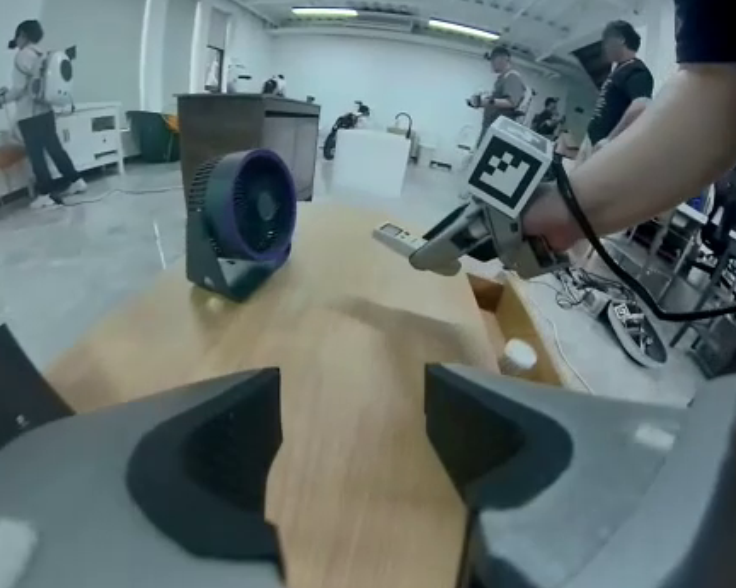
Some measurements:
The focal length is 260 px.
From the lens, the spot at pixel <423, 287> is about 44 cm away.
Along the camera's viewing axis, the open drawer near <503, 309> is 58 cm out.
From the viewpoint of this photo, the spot at pixel <217, 24> is 246 cm away.
Taking depth into account, the spot at pixel <305, 150> and the spot at pixel <184, 53> are 371 cm apart.
The camera is separated from the spot at pixel <411, 17> by 275 cm.
The estimated depth of the spot at pixel <224, 311> from the camera is 31 cm.
